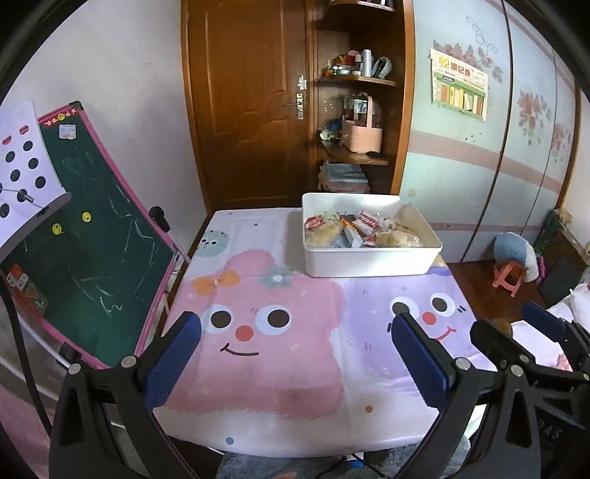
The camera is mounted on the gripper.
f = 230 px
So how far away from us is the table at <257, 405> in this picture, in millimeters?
~286 mm
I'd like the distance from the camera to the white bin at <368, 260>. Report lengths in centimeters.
~45 cm
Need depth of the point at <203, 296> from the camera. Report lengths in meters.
~0.46 m
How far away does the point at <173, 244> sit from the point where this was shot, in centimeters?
~76 cm
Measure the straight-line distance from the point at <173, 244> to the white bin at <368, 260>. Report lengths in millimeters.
~676 mm
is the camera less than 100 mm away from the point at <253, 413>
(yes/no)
No
